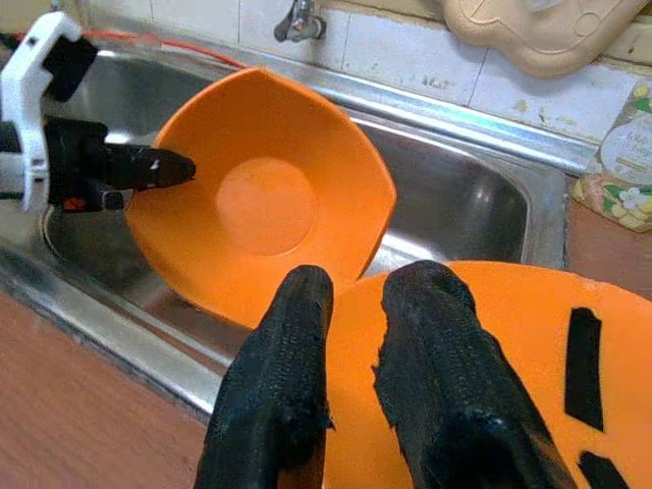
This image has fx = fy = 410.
Does the bowl stretch wider than 10 cm?
1. Yes
2. No
1

